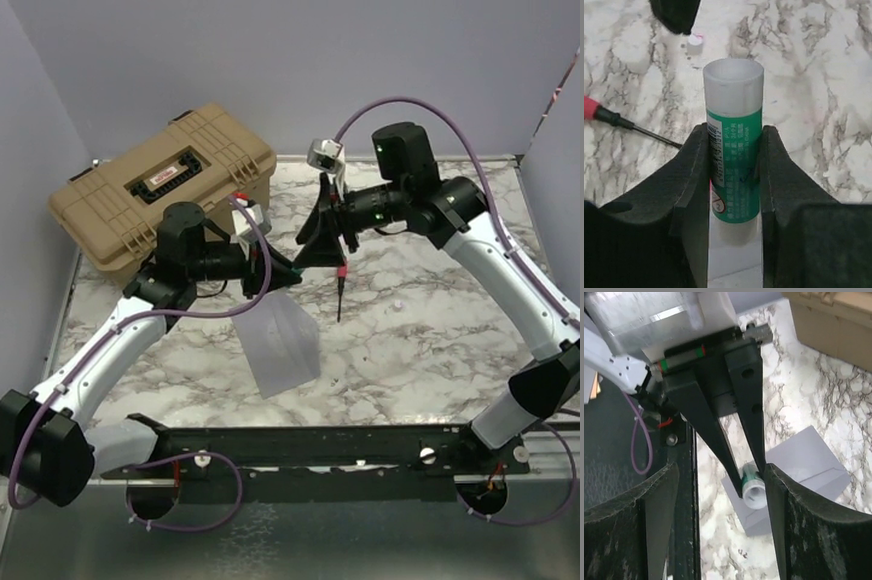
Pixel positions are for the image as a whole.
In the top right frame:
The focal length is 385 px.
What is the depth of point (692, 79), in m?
0.465
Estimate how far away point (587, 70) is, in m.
0.446
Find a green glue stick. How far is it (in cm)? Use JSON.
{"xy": [733, 92], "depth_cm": 12.1}
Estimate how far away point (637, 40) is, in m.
0.479
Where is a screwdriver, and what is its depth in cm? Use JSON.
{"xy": [611, 114], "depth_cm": 40.9}
